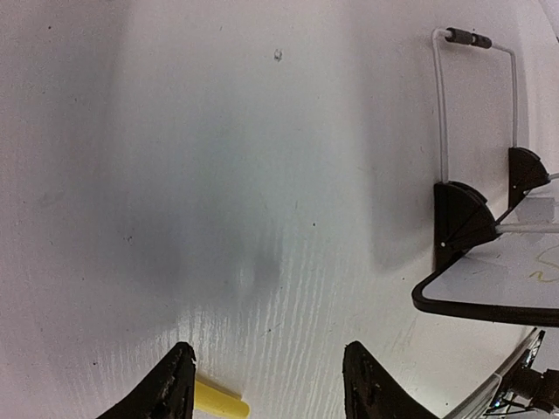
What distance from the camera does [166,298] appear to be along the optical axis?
106 millimetres

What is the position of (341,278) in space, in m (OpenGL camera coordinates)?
(0.035, -0.038, -0.144)

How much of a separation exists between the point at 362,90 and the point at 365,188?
0.049 metres

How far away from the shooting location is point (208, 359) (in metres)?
0.117

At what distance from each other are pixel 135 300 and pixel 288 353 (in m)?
0.080

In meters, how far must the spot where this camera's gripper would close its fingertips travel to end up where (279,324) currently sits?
0.038

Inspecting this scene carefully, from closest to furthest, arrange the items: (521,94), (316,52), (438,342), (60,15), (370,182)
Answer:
(60,15), (316,52), (370,182), (438,342), (521,94)

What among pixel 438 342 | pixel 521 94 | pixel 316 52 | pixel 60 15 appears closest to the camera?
pixel 60 15

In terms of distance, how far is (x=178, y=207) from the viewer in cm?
10.4

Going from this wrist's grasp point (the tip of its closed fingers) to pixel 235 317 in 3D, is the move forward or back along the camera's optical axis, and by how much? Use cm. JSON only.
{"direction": "forward", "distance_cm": 2.7}

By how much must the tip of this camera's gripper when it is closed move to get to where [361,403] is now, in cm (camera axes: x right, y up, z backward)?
(2.7, -1.0, 1.9)

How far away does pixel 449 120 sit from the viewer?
0.172m

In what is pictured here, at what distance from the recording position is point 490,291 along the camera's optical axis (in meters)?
0.104

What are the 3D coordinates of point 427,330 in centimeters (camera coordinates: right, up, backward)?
(12.1, -9.9, -19.6)

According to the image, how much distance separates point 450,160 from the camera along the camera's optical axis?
17.7 centimetres

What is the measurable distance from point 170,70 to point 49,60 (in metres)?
0.046

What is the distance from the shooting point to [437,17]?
159mm

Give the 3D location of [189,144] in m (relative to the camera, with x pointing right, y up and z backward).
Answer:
(-0.030, 0.021, -0.102)

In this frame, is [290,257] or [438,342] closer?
[290,257]

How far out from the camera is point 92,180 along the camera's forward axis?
89 mm

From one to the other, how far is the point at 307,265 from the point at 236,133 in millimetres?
67

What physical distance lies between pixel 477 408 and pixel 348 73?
21.72 inches

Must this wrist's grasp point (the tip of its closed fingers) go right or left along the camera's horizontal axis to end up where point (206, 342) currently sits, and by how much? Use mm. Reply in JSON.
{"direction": "left", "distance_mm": 28}

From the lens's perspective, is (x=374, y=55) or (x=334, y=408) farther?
(x=334, y=408)

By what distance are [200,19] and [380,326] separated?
18.8 cm

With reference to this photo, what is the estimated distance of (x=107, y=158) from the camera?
90 millimetres

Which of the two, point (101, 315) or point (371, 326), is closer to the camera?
point (101, 315)
